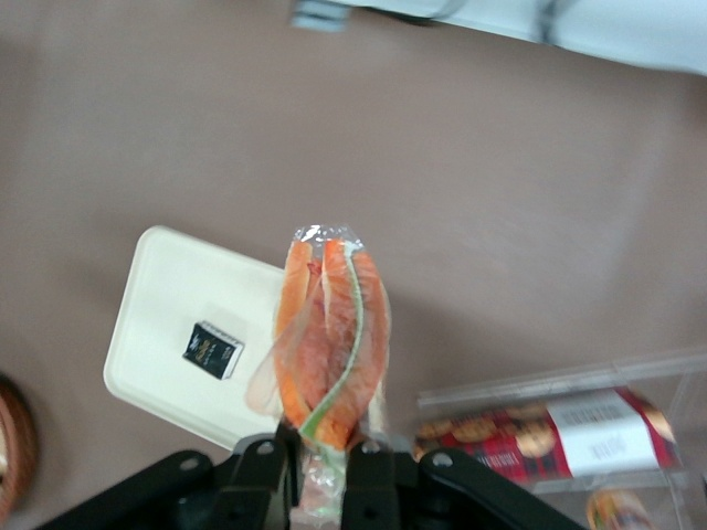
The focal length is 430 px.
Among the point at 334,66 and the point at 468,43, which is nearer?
the point at 468,43

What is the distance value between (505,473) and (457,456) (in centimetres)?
36.6

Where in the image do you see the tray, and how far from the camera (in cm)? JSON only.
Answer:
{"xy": [155, 320], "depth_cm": 64.3}

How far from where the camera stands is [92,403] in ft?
2.20

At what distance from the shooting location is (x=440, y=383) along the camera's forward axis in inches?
21.12

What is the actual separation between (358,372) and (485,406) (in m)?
0.44

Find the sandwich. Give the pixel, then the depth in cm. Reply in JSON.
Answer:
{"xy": [331, 343], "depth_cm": 14.0}

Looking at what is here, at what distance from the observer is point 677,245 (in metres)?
0.47

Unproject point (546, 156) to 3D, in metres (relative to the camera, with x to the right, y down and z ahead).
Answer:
(0.226, -0.132, 0.510)

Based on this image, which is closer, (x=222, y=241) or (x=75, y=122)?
(x=222, y=241)

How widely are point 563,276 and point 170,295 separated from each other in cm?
54.3

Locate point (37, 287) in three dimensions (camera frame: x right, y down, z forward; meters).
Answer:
(-0.536, 0.037, 0.702)

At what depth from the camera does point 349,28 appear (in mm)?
574

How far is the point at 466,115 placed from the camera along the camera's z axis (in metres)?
0.53

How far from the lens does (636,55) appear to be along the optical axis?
0.48 meters

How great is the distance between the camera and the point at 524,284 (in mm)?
514

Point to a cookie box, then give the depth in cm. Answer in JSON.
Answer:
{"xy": [551, 431], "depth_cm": 40.8}

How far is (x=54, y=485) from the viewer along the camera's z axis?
686 mm

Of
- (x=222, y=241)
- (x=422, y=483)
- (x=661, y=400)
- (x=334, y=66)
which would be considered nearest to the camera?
(x=422, y=483)

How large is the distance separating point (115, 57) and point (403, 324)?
2.018ft
